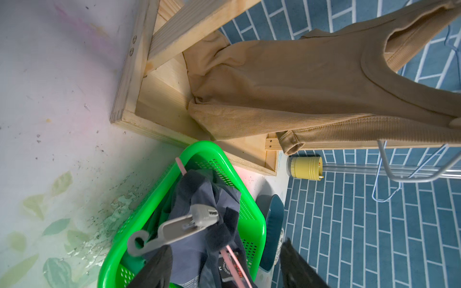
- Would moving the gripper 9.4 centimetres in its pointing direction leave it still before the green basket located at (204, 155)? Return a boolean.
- True
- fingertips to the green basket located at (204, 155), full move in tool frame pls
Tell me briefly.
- Go 4.1 centimetres left, 5.7 centimetres down and 21.9 centimetres forward.
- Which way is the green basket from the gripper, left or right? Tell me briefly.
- Left for the green basket.
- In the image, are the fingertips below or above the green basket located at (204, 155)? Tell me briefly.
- The fingertips appear below the green basket located at (204, 155) in the image.
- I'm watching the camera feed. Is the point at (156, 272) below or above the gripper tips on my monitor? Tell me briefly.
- The point at (156, 272) appears below the gripper tips in the picture.
